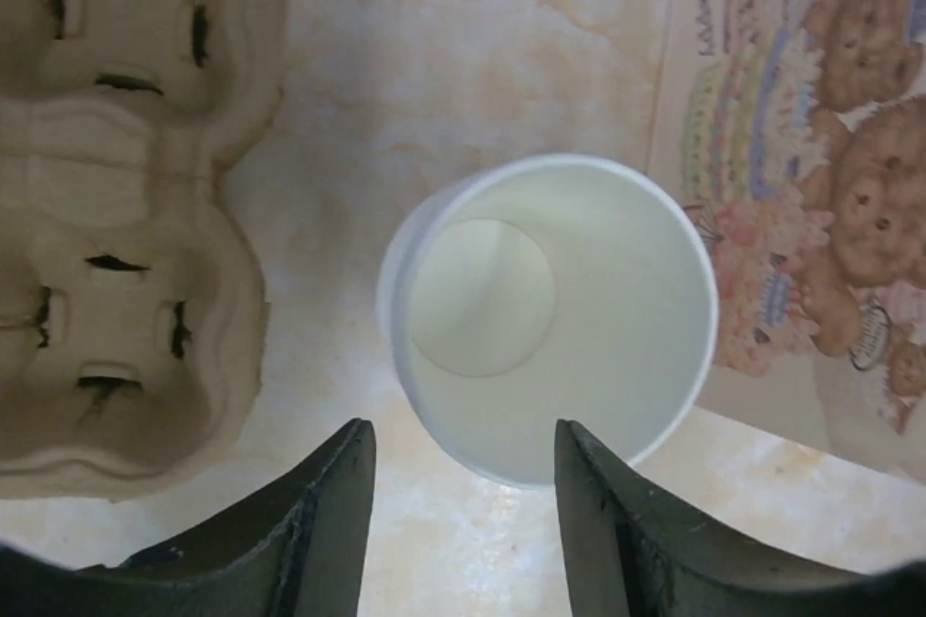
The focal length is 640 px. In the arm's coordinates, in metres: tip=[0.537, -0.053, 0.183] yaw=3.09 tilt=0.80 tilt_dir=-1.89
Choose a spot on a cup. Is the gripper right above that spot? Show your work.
Cup: at (546, 304)
Spot straight below the gripper: (378, 361)
Error right in the picture ~ 0.058 m
Error up in the picture ~ 0.028 m
Picture right, in the arm's axes = (cos(yaw), sin(yaw)) = (cos(3.09), sin(3.09)) = (-0.999, 0.052)
Picture up, in the arm's axes = (-sin(yaw), cos(yaw)) = (-0.052, -0.999)
Move = error right * picture right + error up * picture up = 0.058 * (-0.999, 0.052) + 0.028 * (-0.052, -0.999) = (-0.059, -0.025) m
New position = tip + move = (0.537, -0.053) + (-0.059, -0.025) = (0.478, -0.078) m
Distance to move = sqrt((-0.059)**2 + (-0.025)**2) = 0.064 m
Lined up (within 0.02 m)? 0.064 >= 0.02, so no
